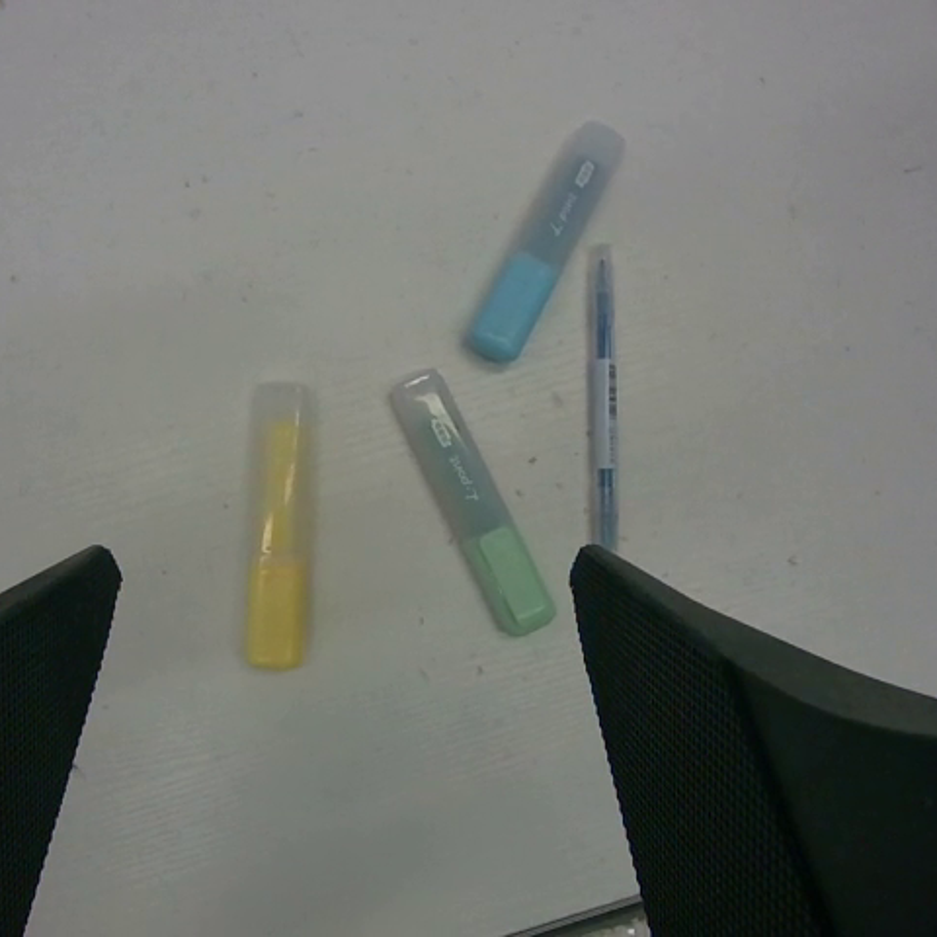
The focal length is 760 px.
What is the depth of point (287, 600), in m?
0.307
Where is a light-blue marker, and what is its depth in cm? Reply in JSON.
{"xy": [541, 243], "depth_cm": 32.5}
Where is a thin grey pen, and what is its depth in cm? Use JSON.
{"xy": [602, 391], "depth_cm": 33.5}
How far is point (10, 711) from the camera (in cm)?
10.8
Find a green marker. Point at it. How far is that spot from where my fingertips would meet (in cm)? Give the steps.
Where the fingertips would meet: pixel (335, 600), depth: about 14.8 cm
Green marker: pixel (471, 502), depth: about 31.6 cm
Forward = object depth - fingertip depth = 31.6 - 14.8 = 16.8 cm
Right of the fingertips: about 4.7 cm
Down from the fingertips: about -1.3 cm
Distance = sqrt(forward^2 + right^2 + down^2) = sqrt(16.8^2 + 4.7^2 + (-1.3)^2) = 17.5 cm
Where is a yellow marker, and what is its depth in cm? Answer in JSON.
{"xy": [278, 524], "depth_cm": 31.5}
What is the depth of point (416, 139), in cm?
34.4
